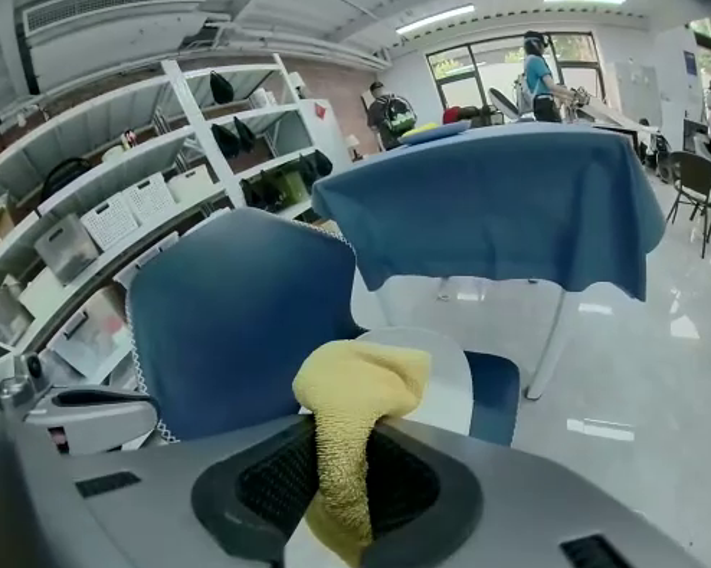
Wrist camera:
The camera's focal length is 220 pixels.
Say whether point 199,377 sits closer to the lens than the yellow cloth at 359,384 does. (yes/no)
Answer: no
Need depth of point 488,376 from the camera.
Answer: approximately 34.0 centimetres
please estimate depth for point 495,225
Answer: approximately 35.2 centimetres
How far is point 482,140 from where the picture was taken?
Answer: approximately 27.7 centimetres
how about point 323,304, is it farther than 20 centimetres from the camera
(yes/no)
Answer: yes
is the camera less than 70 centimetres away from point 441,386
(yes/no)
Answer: yes
